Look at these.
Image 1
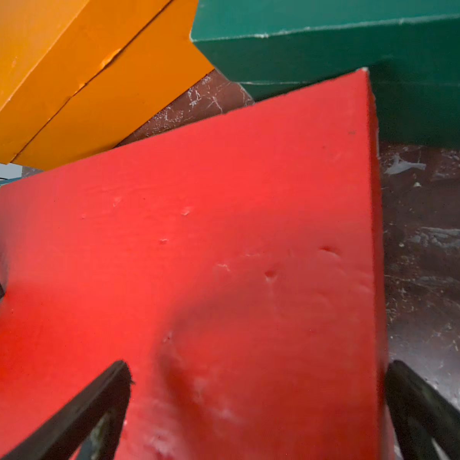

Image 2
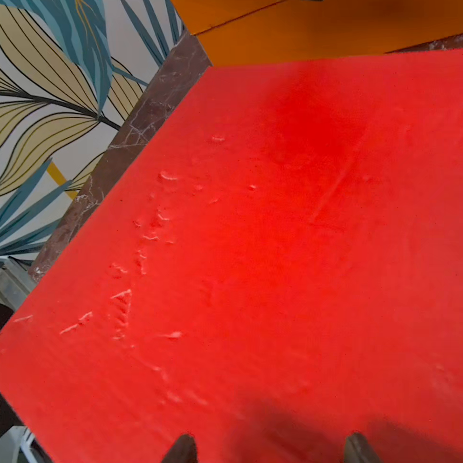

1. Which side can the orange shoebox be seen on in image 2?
right
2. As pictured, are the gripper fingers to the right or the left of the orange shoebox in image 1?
right
